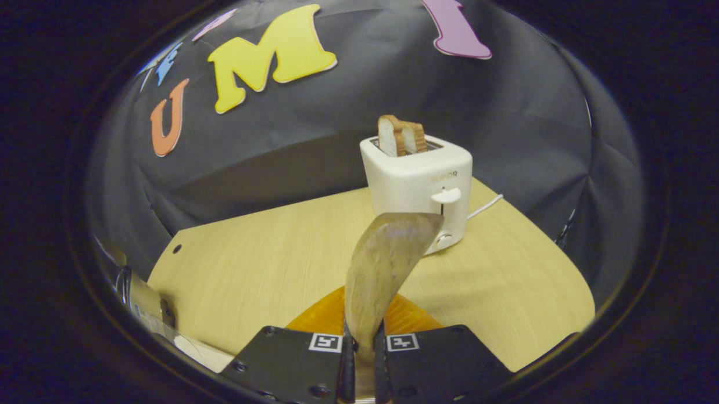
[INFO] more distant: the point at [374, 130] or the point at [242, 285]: the point at [374, 130]
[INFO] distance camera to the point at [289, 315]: 20.6 cm
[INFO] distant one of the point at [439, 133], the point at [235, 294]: the point at [439, 133]
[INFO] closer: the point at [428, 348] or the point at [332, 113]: the point at [428, 348]
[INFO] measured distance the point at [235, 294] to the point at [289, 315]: 13.5 cm
